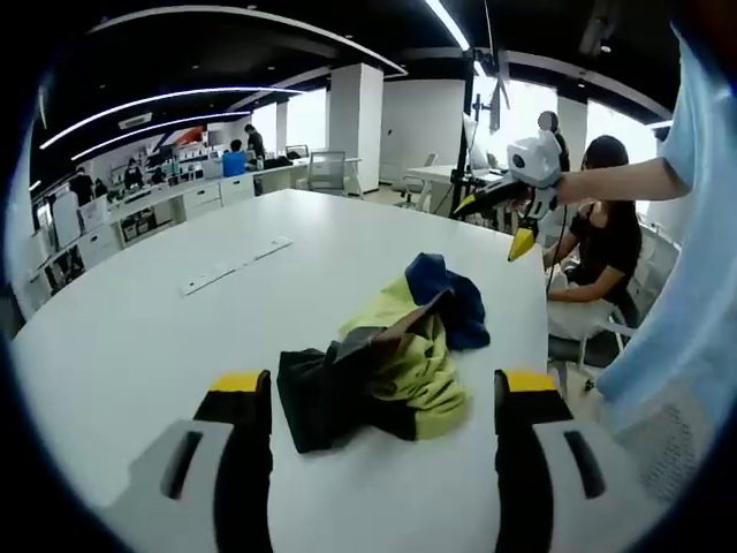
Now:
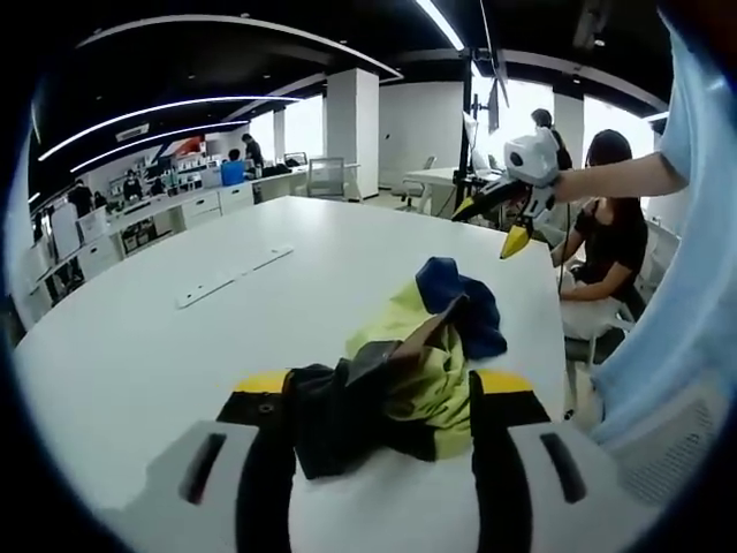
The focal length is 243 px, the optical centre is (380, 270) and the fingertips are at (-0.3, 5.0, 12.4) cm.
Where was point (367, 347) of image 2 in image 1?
[356, 331]
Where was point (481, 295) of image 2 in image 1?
[468, 291]
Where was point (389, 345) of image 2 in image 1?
[375, 330]
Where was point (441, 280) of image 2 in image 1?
[429, 275]
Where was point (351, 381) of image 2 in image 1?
[338, 360]
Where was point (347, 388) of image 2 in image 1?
[334, 365]
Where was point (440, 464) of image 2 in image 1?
[421, 444]
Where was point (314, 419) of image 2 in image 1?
[307, 397]
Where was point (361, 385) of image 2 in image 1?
[346, 364]
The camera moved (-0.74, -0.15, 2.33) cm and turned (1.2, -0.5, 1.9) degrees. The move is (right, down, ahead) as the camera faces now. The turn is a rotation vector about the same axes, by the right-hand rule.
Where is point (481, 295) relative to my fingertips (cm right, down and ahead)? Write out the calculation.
Same point in image 1: (468, 291)
Lens distortion: too large to triangulate
Depth: about 29.7 cm
Right of the camera: about 13.2 cm
Down from the camera: about 3.3 cm
Offset = (right, down, depth) - fingertips = (13.2, 3.3, 29.7) - (-0.3, 5.0, 12.4) = (13.5, -1.7, 17.3) cm
Is that point where the fingertips would close? no
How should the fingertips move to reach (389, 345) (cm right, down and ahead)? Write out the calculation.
Same point in image 1: (375, 330)
Lens distortion: small
With the camera's turn undone = (375, 330) rotated by (-1.2, 0.5, -1.9) degrees = (379, 336)
Shift in x = 379 - 389 = -10 px
Pixels from centre = 379 - 380 = -1 px
Depth = (focal length * move right - pixels from centre * move ahead) / shift = (243 * (-0.74) - (-1) * 2.33) / (-10) = (-179.82 - (-2.33)) / (-10) = -177.49 / (-10) = 17.7 cm
Right of the camera: about 0.7 cm
Down from the camera: about 5.7 cm
Offset = (right, down, depth) - fingertips = (0.7, 5.7, 17.7) - (-0.3, 5.0, 12.4) = (1.0, 0.7, 5.3) cm
Is that point where the fingertips would close? no
